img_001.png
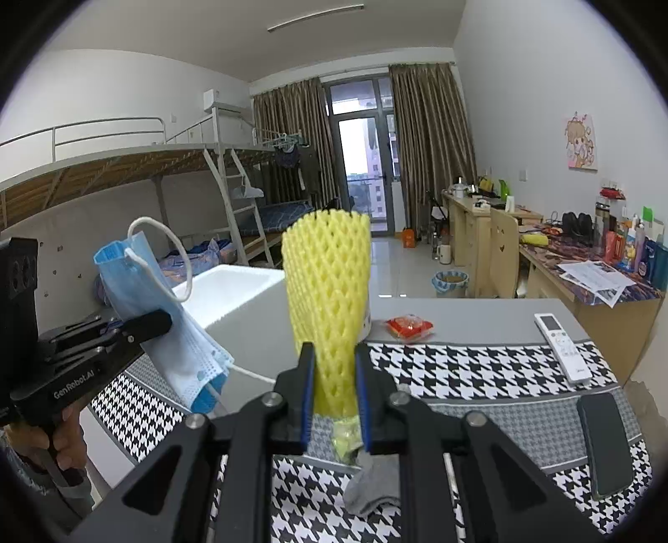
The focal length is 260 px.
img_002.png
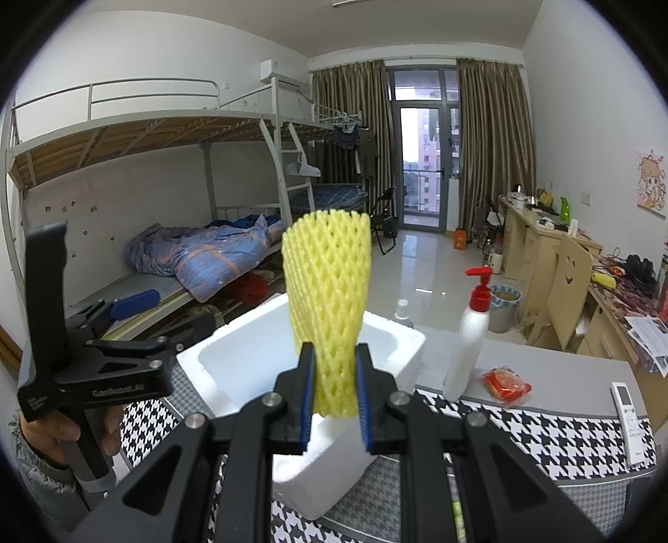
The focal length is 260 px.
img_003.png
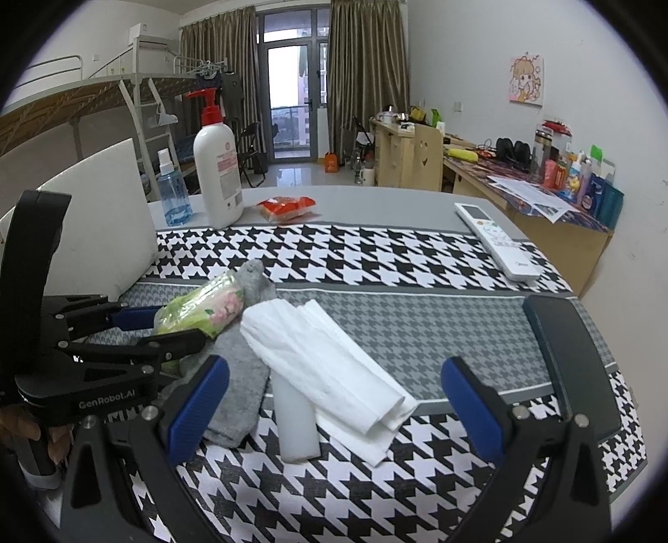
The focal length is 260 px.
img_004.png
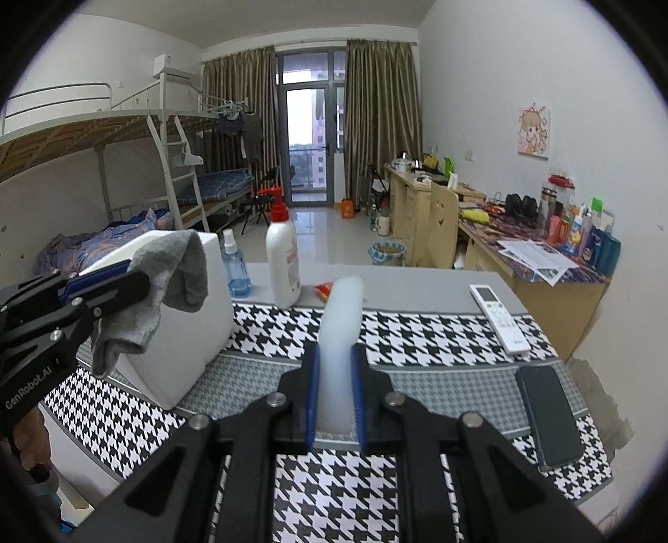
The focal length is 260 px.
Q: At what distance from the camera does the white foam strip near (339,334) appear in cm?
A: 12.7 cm
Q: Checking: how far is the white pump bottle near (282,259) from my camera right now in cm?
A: 38.4 cm
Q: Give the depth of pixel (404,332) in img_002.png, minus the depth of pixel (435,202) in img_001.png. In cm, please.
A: -263.4 cm
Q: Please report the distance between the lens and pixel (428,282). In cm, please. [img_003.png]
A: 23.8 cm
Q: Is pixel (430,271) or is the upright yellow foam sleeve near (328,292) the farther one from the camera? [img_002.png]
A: pixel (430,271)
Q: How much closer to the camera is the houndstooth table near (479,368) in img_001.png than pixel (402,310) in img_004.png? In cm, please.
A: 9.9 cm
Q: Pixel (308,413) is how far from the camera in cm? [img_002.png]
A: 7.6 cm
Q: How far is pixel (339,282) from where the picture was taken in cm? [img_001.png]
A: 12.4 cm
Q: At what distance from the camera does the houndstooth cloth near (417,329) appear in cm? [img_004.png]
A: 38.0 cm
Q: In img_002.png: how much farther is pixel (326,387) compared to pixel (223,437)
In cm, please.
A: 4.8 cm
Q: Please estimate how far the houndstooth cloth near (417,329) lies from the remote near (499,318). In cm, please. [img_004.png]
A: 14.9 cm
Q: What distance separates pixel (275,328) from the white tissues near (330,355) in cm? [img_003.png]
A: 4.1 cm
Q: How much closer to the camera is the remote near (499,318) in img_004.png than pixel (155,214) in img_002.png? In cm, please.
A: 145.6 cm
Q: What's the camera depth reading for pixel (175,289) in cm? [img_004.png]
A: 17.1 cm
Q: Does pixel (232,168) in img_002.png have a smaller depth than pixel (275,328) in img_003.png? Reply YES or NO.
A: NO
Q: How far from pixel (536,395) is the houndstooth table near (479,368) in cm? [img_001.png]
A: 10.4 cm
